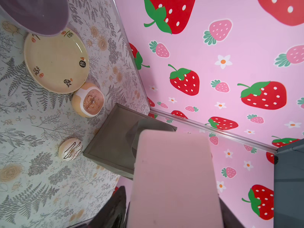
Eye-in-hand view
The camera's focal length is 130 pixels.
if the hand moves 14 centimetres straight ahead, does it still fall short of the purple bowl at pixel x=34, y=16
yes
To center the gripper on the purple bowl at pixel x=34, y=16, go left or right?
left
